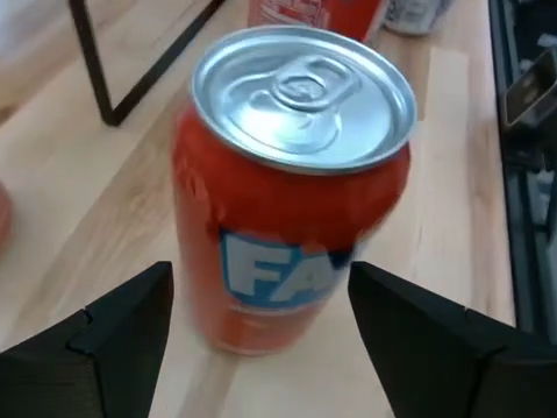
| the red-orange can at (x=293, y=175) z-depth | 8.5 cm |
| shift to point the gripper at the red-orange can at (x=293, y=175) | Right by 0.5 cm and up by 3.4 cm |
